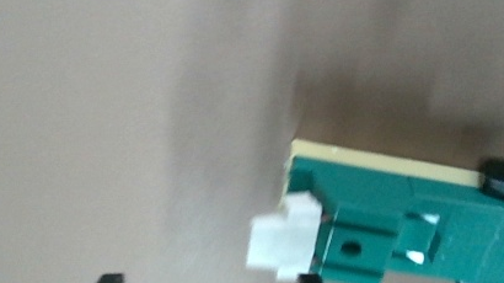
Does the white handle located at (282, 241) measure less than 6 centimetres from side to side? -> yep
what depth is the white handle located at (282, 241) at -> around 20.0 centimetres
